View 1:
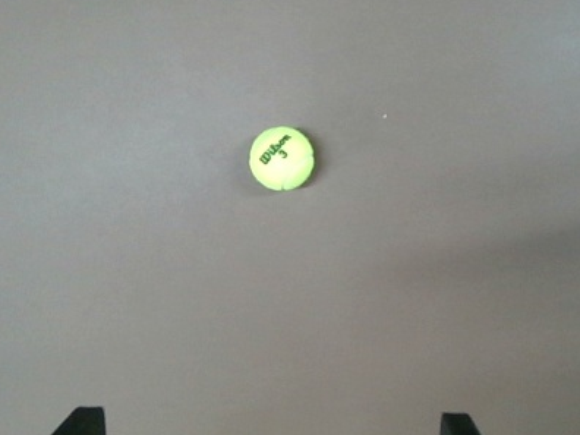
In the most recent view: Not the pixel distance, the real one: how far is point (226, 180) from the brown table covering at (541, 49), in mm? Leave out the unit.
377

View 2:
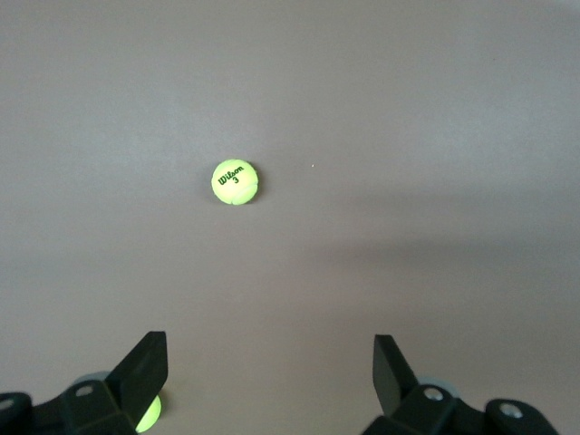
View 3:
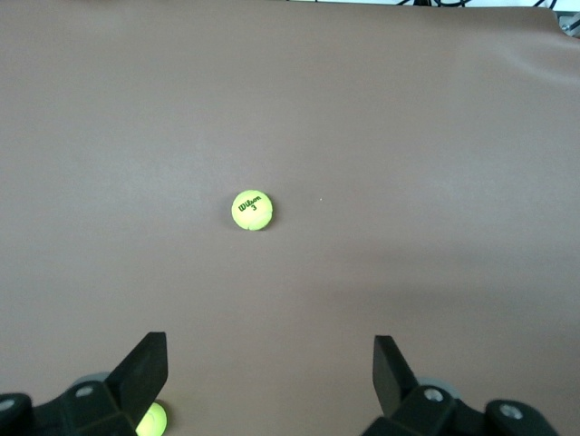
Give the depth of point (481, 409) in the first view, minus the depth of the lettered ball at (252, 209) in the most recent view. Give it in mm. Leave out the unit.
88

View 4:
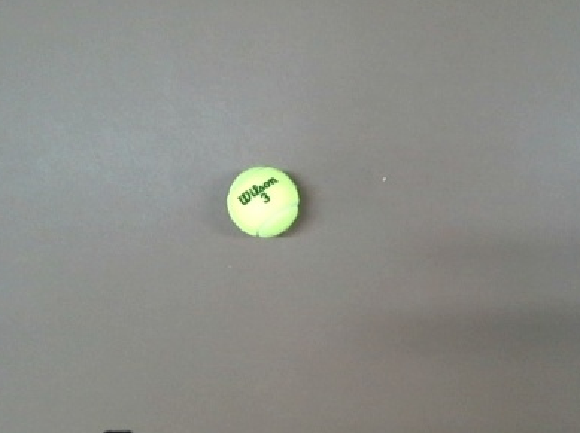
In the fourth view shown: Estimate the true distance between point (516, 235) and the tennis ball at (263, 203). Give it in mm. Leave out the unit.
264

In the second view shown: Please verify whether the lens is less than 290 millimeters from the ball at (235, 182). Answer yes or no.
No

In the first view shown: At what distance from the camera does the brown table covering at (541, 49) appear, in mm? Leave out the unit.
609

